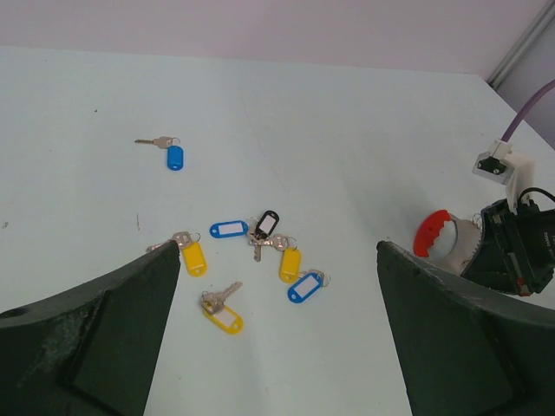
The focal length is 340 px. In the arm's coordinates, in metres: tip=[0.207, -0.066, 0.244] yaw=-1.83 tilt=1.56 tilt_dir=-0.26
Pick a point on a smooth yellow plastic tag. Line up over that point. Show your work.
Smooth yellow plastic tag: pixel (291, 259)
Where the gripper would land: (230, 378)
Error right in the picture ≈ 0.063 m
Error up in the picture ≈ 0.137 m
Picture right, in the arm's axes = (cos(yaw), sin(yaw)) = (cos(-1.83), sin(-1.83)) = (-0.256, -0.967)
Picture up, in the arm's axes = (-sin(yaw), cos(yaw)) = (0.967, -0.256)
Move = error right × picture right + error up × picture up = 0.063 × (-0.256, -0.967) + 0.137 × (0.967, -0.256) = (0.116, -0.096) m
Goal = tip + move = (0.207, -0.066) + (0.116, -0.096) = (0.323, -0.162) m
Distance to move = √(0.116² + (-0.096)²) = 0.151 m
Lined up before the move (within 0.02 m)? 0.151 ≥ 0.02, so no
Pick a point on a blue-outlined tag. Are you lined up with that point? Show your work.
Blue-outlined tag: pixel (231, 229)
Where the gripper would land: (230, 378)
Error right in the picture ≈ -0.014 m
Error up in the picture ≈ 0.172 m
Picture right, in the arm's axes = (cos(yaw), sin(yaw)) = (cos(-1.83), sin(-1.83)) = (-0.256, -0.967)
Picture up, in the arm's axes = (-sin(yaw), cos(yaw)) = (0.967, -0.256)
Move = error right × picture right + error up × picture up = -0.014 × (-0.256, -0.967) + 0.172 × (0.967, -0.256) = (0.170, -0.030) m
Goal = tip + move = (0.207, -0.066) + (0.170, -0.030) = (0.377, -0.096) m
Distance to move = √(0.170² + (-0.030)²) = 0.173 m
Lined up (within 0.02 m)? 0.173 ≥ 0.02, so no
